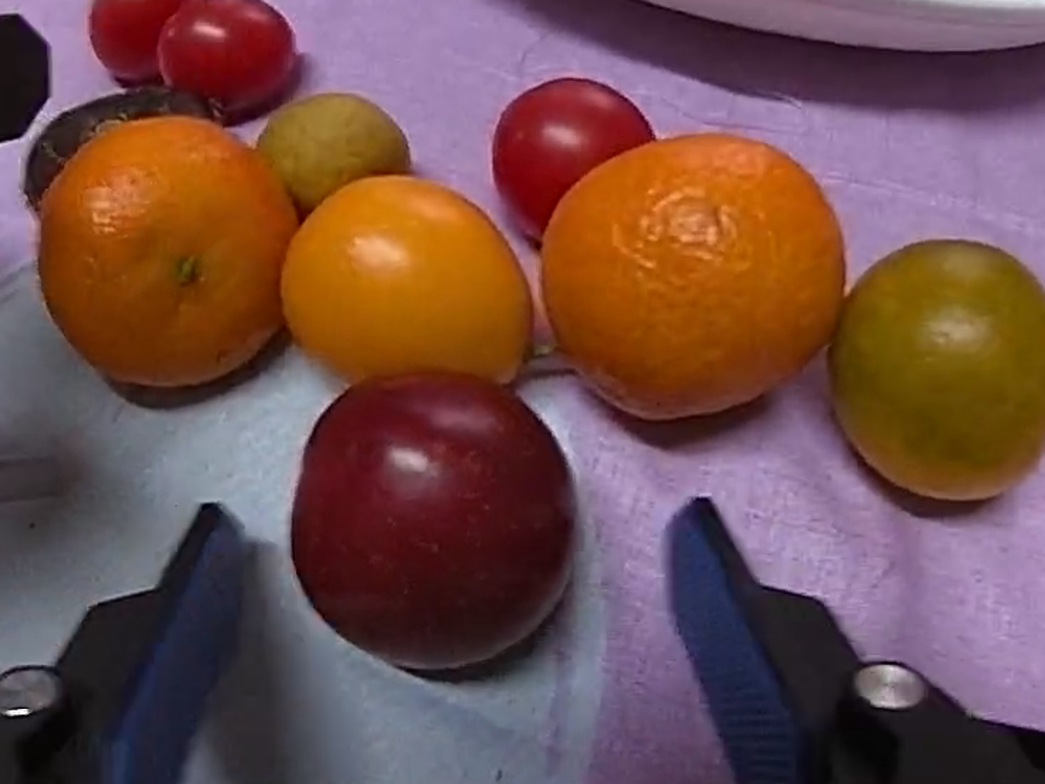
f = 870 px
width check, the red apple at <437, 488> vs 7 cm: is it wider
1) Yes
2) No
2
